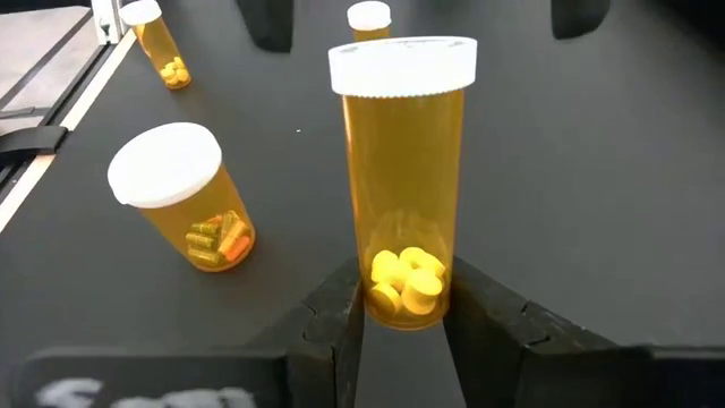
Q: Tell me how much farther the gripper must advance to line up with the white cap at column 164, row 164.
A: 2.1 inches in the pointing direction.
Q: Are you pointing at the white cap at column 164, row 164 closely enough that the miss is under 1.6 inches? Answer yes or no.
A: No
